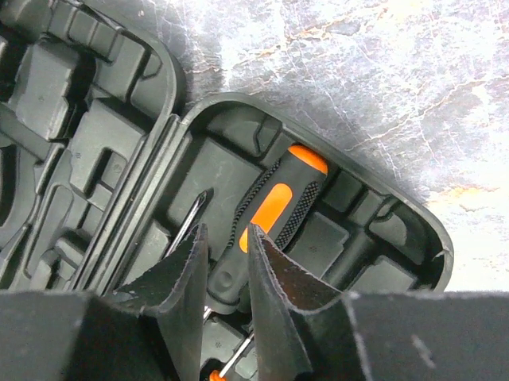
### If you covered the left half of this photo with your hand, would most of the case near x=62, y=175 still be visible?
No.

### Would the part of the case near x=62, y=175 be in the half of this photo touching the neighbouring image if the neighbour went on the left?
Yes.

